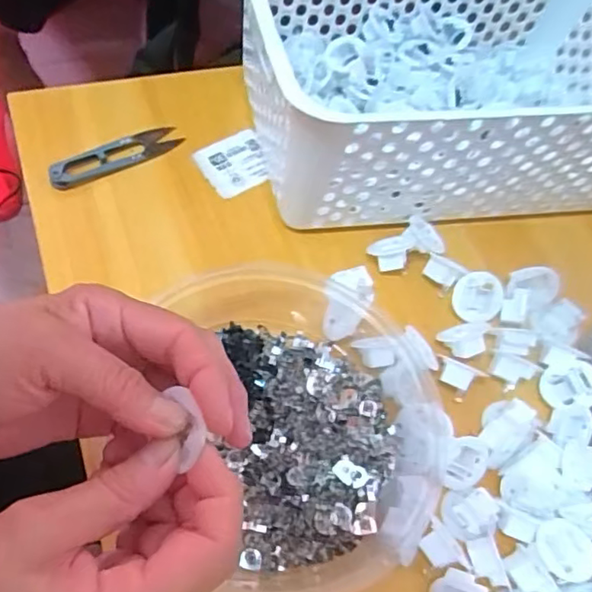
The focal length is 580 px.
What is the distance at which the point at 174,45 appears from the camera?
2.197ft

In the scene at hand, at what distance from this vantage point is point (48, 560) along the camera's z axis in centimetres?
17.1

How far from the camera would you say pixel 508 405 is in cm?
37.7

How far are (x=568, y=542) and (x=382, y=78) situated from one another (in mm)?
349

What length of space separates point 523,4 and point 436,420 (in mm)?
377

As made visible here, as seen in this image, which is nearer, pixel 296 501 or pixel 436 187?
pixel 296 501

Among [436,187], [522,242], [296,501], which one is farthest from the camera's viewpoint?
[522,242]

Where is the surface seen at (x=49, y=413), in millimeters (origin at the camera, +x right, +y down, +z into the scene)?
(-105, 51, 231)

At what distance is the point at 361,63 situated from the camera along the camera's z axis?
470mm

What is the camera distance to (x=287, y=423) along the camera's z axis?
1.082 ft

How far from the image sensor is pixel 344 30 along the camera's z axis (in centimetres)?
51.3

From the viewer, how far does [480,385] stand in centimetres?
39.6

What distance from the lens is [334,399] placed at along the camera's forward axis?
1.121 feet

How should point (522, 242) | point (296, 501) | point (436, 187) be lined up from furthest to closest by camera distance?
point (522, 242) > point (436, 187) > point (296, 501)

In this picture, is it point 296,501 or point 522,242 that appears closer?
point 296,501

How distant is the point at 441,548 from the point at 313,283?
6.57 inches

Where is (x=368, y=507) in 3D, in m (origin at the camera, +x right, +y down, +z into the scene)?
(0.039, 0.118, 0.315)

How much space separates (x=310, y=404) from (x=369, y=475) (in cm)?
5.2

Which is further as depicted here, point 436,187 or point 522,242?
point 522,242

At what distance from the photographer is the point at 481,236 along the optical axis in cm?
48.1

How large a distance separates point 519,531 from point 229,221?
27.5cm

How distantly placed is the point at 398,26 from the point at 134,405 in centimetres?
42.4

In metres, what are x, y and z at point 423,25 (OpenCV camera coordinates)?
(0.096, -0.209, 0.521)
